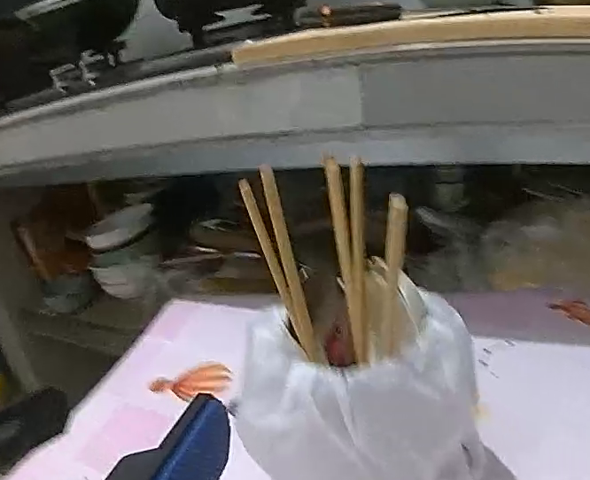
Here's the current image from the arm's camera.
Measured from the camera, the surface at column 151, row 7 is 121.2 cm away.
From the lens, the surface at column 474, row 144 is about 45.8 cm away.
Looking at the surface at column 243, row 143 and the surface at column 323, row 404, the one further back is the surface at column 243, row 143.
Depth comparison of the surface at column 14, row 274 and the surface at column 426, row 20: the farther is the surface at column 14, row 274.
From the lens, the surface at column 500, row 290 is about 59.3 cm away.
